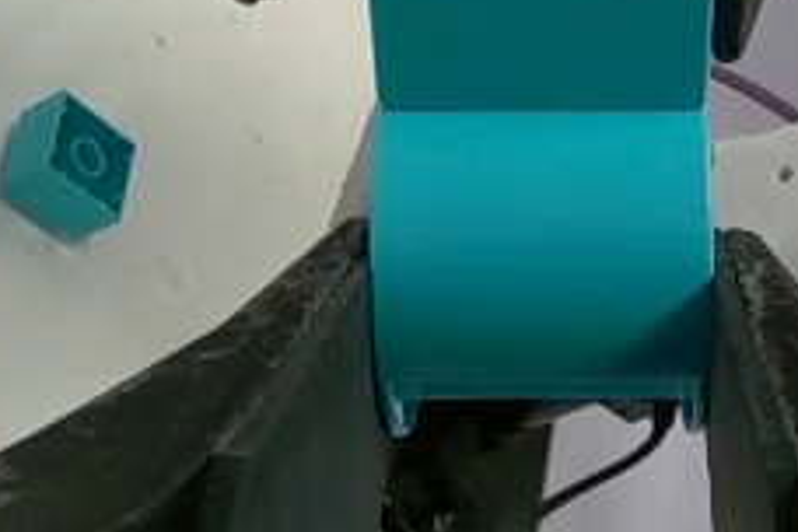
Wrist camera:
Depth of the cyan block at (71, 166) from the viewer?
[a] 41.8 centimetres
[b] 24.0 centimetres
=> [a]
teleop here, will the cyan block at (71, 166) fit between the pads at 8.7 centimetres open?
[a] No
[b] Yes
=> [b]
